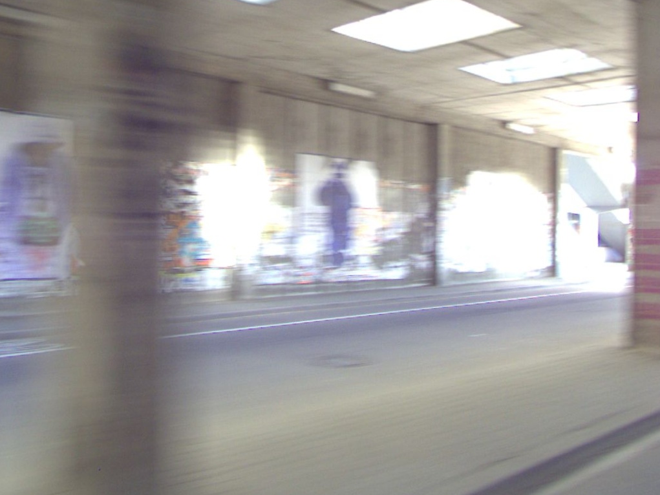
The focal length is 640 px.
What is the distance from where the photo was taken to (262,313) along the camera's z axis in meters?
11.8

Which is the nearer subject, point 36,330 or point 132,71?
point 132,71

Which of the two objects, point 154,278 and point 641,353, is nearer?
point 154,278

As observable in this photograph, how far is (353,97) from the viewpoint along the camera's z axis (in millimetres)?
15844

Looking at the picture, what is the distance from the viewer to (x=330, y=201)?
15762 mm

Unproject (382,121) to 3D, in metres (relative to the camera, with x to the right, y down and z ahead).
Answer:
(1.36, -3.23, 17.12)

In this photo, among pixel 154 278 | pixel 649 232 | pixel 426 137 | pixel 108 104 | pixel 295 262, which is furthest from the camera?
pixel 426 137

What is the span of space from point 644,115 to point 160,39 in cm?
673

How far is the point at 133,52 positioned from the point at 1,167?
8.62 m

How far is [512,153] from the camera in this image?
864 inches

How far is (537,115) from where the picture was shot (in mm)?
20187

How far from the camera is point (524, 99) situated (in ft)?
56.9

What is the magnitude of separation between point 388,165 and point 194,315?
790cm

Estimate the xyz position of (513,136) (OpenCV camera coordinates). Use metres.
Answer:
(5.93, -3.52, 21.43)

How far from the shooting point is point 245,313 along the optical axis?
11985 mm

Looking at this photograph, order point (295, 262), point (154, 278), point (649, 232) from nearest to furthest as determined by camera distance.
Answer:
point (154, 278) → point (649, 232) → point (295, 262)

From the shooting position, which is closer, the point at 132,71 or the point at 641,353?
the point at 132,71

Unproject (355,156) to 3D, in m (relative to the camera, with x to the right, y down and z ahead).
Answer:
(0.63, -2.25, 16.35)

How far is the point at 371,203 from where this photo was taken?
55.4 ft

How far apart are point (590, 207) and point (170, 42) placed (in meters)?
29.7

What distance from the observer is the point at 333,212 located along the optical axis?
52.2 ft

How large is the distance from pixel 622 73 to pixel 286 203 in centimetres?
807

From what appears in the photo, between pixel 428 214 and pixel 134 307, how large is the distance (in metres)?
16.3
